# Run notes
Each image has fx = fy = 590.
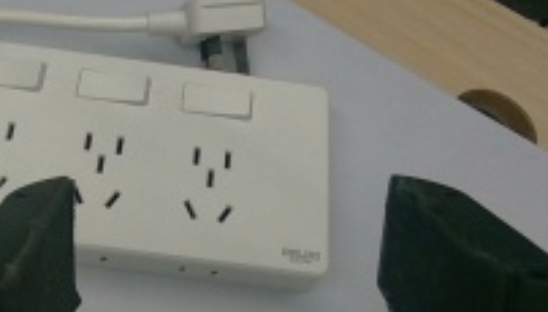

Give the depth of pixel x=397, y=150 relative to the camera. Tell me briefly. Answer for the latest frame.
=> Pixel x=397, y=150 sits about 29.1 centimetres away.
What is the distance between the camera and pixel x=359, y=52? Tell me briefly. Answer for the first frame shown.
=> Pixel x=359, y=52 sits about 31.2 centimetres away.
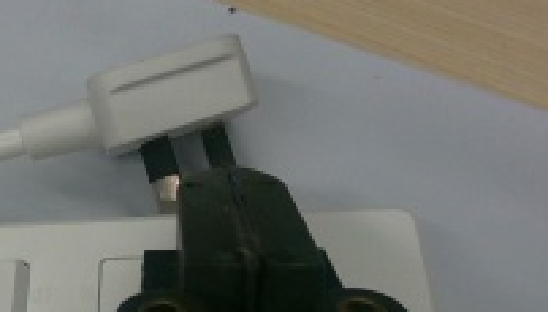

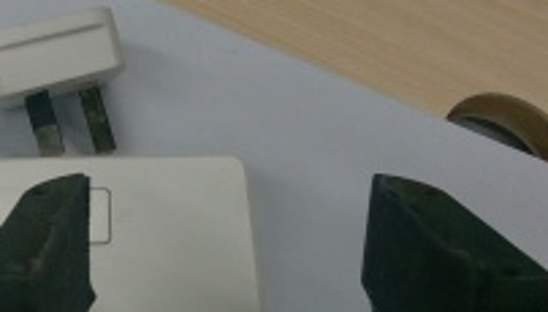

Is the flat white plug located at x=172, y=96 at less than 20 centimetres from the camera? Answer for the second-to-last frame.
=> yes
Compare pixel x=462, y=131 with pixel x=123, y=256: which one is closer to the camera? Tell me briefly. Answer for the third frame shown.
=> Closer: pixel x=123, y=256
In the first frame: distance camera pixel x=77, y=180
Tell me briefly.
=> Close to 22.2 centimetres.
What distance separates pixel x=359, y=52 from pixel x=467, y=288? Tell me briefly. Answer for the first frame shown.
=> My estimate is 24.0 centimetres.
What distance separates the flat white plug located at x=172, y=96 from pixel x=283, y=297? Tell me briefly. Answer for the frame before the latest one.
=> Somewhere around 6.1 centimetres.
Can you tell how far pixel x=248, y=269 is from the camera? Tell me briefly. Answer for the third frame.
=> Approximately 13.5 centimetres.
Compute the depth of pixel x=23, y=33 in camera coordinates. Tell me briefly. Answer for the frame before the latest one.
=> It's about 17.0 centimetres away.
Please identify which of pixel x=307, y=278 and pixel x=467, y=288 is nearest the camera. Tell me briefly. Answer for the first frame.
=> The nearer one is pixel x=467, y=288.
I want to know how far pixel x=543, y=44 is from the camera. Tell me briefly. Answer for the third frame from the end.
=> It's 37.4 centimetres away.
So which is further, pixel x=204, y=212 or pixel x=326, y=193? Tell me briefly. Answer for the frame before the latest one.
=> Pixel x=326, y=193.
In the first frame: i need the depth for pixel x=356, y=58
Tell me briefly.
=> Estimated at 31.0 centimetres.
